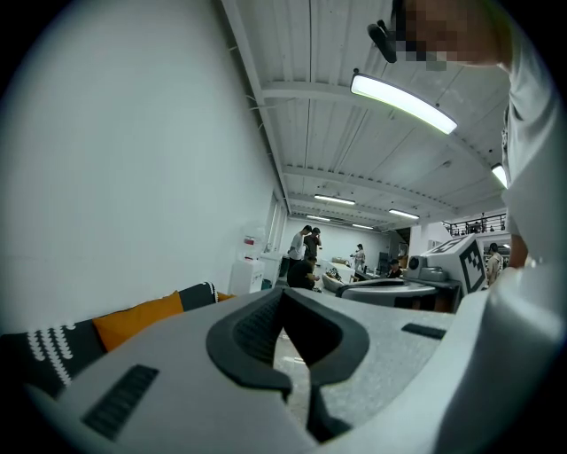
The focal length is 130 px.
Input: I'm trying to figure out if the point at x=233, y=264 or the point at x=386, y=168 is closer to the camera. Which?
Output: The point at x=233, y=264
Input: From this vantage point, how far off is the point at x=253, y=128?
Output: 166cm
Input: So how far away from us is the point at x=186, y=187 in this picture?
Output: 83cm
Input: What is the depth value of the point at x=392, y=216?
Output: 421cm
Input: how far away is the point at x=207, y=168 from the camera in this shot
Output: 101cm
